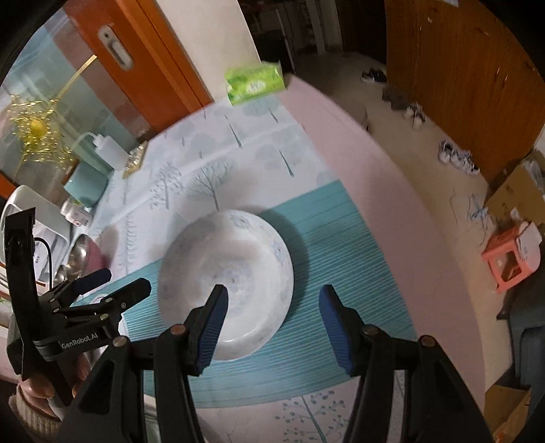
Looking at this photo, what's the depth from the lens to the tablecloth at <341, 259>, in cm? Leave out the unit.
22.2

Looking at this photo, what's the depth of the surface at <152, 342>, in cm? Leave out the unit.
6.8

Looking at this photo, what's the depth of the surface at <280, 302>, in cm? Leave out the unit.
20.3

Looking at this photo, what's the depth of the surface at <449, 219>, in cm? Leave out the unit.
84.8

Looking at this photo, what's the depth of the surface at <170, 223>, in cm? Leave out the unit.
31.1

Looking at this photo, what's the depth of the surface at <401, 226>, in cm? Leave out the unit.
21.6

